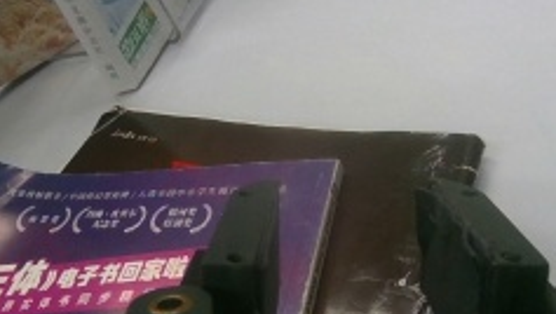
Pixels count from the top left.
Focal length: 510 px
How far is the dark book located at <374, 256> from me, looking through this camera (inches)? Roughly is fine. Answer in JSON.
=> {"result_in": 7}
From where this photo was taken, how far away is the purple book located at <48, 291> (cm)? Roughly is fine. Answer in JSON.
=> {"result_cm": 21}
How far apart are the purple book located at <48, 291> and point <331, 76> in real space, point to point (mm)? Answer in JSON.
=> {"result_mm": 161}
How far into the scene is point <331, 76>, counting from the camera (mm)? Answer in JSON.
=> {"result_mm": 258}
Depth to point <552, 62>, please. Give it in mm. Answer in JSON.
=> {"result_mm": 211}
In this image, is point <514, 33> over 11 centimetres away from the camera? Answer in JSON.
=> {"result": true}
